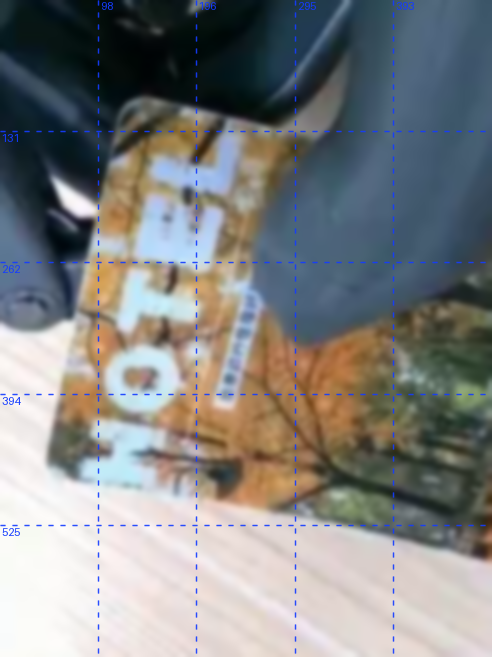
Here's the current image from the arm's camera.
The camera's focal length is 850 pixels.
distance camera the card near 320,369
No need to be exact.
0.13 metres

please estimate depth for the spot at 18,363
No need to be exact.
0.21 metres

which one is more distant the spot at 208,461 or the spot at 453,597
the spot at 453,597

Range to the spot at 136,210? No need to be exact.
0.12 metres

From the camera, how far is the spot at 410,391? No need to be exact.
0.13 metres

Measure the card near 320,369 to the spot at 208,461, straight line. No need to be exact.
0.02 metres

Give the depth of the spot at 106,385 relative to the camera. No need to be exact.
0.13 metres

